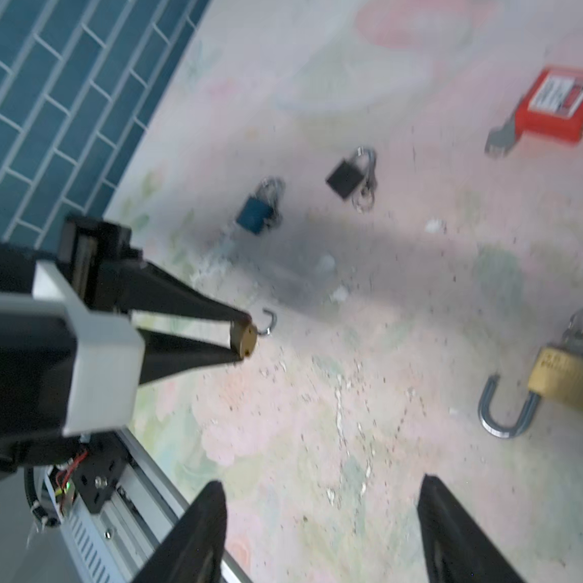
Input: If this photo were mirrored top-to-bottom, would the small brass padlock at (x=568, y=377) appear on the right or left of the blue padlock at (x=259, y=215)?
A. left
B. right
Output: B
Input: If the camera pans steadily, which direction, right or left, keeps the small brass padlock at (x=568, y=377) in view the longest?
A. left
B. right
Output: B
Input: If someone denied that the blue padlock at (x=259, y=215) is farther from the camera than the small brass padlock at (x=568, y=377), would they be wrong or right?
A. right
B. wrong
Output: B
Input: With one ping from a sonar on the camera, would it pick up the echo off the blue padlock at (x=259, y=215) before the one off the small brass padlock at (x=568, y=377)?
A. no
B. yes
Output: A
